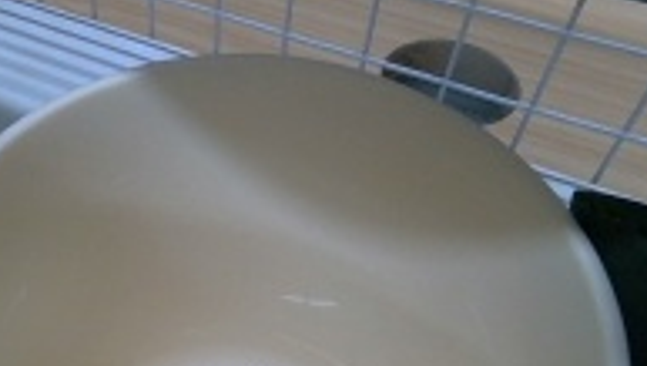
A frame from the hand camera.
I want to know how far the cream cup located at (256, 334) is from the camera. 4.9 inches
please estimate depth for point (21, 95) 8.9 inches
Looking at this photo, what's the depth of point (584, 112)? 10.8 inches
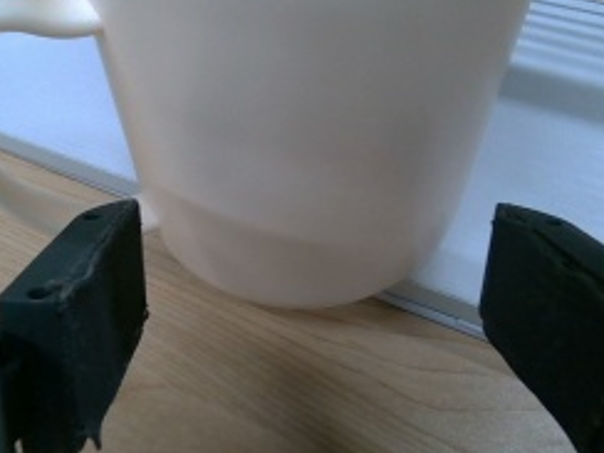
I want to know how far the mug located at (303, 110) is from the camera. 3.4 inches
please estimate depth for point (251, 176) 3.5 inches
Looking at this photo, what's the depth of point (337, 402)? 5.5 inches
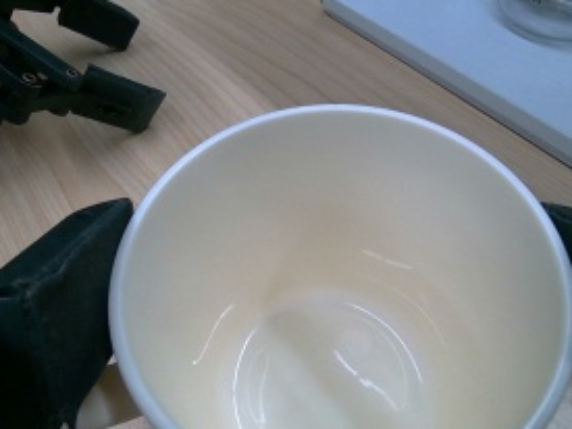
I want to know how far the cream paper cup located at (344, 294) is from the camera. 5.1 inches
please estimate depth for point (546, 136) 8.1 inches
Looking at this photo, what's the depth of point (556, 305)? 3.1 inches
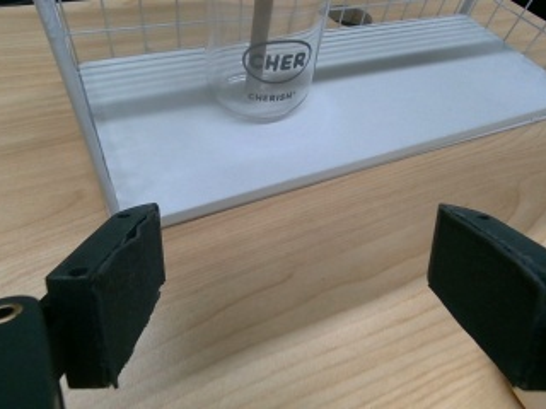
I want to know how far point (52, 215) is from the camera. 8.0 inches
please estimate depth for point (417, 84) 12.0 inches
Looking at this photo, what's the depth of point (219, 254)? 8.0 inches
